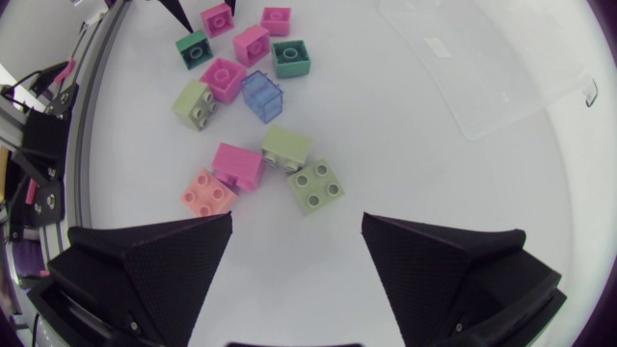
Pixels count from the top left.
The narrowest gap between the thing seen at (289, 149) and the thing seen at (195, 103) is 5.6 centimetres.
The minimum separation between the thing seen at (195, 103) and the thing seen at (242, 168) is 3.6 centimetres.
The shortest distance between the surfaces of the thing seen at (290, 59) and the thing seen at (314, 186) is 8.9 centimetres.
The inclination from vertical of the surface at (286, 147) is 81 deg.
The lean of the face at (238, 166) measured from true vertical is 88 deg.
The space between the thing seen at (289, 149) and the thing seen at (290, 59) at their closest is 6.3 centimetres.
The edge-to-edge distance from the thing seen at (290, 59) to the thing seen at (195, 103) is 5.8 centimetres.
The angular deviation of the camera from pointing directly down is 15 deg.
